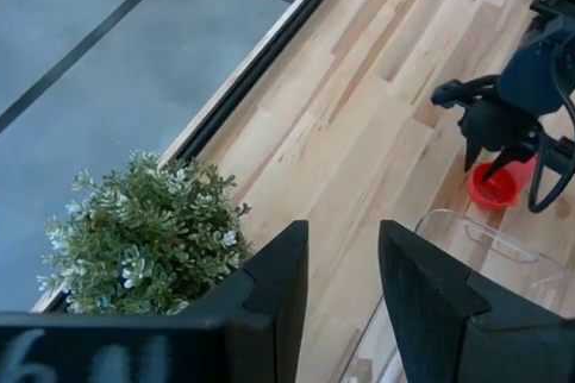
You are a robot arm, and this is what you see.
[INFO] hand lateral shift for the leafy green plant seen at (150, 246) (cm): 13 to the left
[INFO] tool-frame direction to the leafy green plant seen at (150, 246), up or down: down
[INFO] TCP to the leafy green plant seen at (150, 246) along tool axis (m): 0.16
